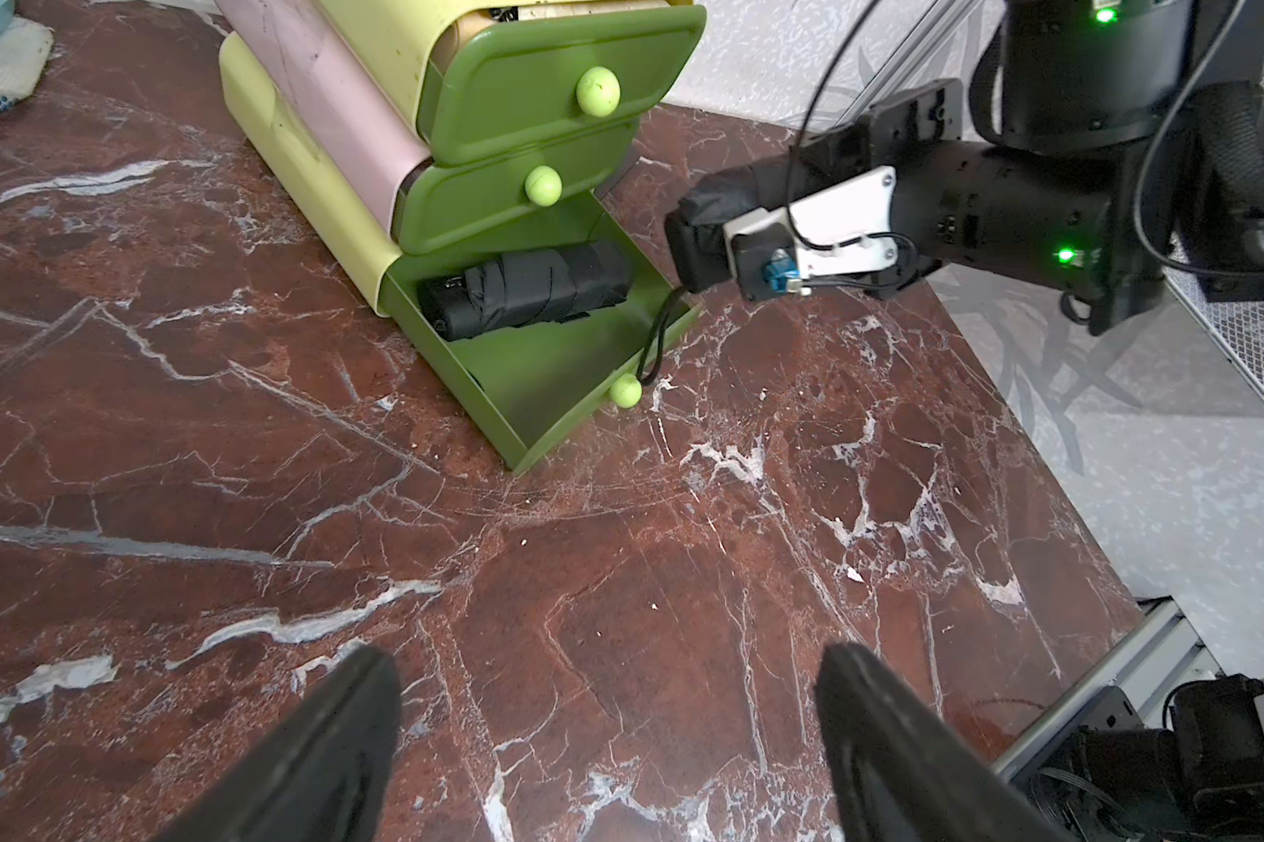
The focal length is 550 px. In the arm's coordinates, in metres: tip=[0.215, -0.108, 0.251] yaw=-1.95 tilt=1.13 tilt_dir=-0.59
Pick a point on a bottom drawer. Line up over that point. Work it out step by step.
Bottom drawer: pixel (532, 378)
Where the gripper would land: (409, 741)
Error right in the picture: about 0.045 m
Error up in the picture: about 0.216 m
Picture right, in the arm's axes = (cos(yaw), sin(yaw)) = (cos(-1.95), sin(-1.95)) = (-0.370, -0.929)
Picture up, in the arm's axes = (-sin(yaw), cos(yaw)) = (0.929, -0.370)
Move = error right * picture right + error up * picture up = 0.045 * (-0.370, -0.929) + 0.216 * (0.929, -0.370) = (0.184, -0.122) m
New position = tip + move = (0.215, -0.108) + (0.184, -0.122) = (0.399, -0.230) m
Length of the move = sqrt(0.184^2 + (-0.122)^2) = 0.221 m
Lined up already (within 0.02 m)? 0.221 >= 0.02, so no
